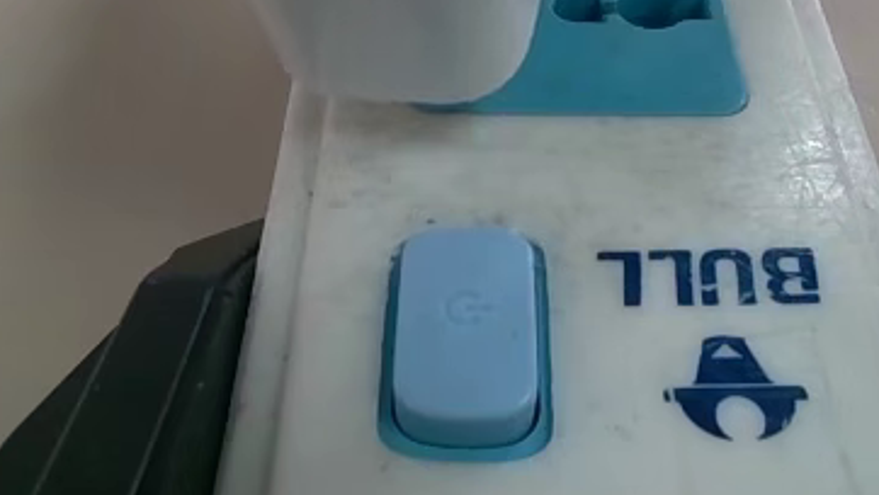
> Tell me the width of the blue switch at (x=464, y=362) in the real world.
13 mm
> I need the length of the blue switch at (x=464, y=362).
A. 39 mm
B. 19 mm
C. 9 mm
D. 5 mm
B
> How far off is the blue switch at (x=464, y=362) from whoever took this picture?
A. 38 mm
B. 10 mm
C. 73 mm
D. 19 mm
C
